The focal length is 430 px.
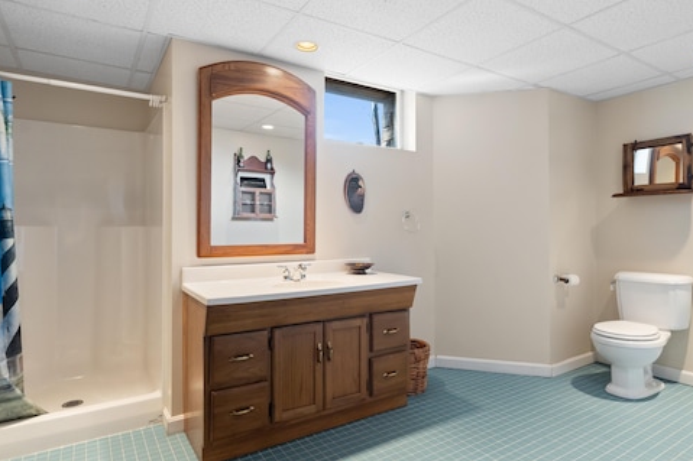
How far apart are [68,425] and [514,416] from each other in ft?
8.35

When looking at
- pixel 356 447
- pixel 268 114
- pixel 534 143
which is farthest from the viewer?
pixel 534 143

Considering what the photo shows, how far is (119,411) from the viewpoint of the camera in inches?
96.7

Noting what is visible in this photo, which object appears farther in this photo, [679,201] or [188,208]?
[679,201]

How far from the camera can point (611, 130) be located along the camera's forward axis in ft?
11.8

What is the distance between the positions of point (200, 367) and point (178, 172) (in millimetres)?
1099

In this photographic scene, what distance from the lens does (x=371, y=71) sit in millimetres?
3003

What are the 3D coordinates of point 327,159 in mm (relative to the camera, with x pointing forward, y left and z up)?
(3046, 130, 502)

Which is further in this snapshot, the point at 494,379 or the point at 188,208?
the point at 494,379

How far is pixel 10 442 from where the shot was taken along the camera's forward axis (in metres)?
2.20

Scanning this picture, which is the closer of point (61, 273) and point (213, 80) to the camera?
point (213, 80)

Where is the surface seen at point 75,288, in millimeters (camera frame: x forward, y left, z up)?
(3164, 1978, -426)

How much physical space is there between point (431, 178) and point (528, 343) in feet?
5.04

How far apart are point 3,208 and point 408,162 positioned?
2.63 m

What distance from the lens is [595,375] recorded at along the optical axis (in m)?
3.31

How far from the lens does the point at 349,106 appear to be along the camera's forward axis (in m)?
3.34

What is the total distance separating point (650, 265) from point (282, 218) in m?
2.89

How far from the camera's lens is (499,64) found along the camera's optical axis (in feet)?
9.38

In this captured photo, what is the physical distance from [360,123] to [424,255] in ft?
3.90

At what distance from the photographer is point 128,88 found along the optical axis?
3.26 m

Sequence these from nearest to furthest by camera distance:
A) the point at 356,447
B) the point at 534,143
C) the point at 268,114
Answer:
the point at 356,447 → the point at 268,114 → the point at 534,143

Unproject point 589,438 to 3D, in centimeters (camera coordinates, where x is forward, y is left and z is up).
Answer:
(229, -134, -115)

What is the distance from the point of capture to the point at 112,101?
3234 mm
